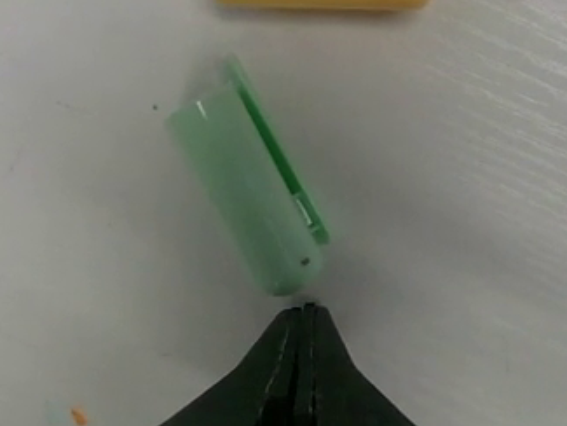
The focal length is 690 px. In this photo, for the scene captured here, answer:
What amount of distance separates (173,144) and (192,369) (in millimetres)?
52

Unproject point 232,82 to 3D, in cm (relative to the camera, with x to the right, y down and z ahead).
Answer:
(-1.0, -2.6, 13.9)

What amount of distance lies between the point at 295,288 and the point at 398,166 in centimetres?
3.2

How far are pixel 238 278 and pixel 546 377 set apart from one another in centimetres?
6.9

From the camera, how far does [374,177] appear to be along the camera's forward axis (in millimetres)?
140

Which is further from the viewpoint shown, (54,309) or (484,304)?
(54,309)

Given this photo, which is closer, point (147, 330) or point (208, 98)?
point (208, 98)

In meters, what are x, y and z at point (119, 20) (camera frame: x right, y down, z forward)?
(-0.033, -0.039, 0.144)

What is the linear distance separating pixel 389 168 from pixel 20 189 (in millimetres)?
83

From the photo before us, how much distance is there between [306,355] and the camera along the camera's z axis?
114 millimetres

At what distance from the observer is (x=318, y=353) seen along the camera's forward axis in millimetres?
113

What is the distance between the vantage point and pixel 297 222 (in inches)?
5.35

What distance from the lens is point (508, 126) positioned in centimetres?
13.1

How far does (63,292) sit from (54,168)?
0.03m

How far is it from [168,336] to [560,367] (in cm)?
8.7

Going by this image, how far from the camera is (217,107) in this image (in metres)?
0.13

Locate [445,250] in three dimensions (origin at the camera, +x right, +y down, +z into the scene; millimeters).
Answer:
(33, 8, 140)

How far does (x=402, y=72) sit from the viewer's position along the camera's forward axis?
13.4cm

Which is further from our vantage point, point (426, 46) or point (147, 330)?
point (147, 330)

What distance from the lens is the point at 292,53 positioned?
138mm

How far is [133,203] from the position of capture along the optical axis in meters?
0.15
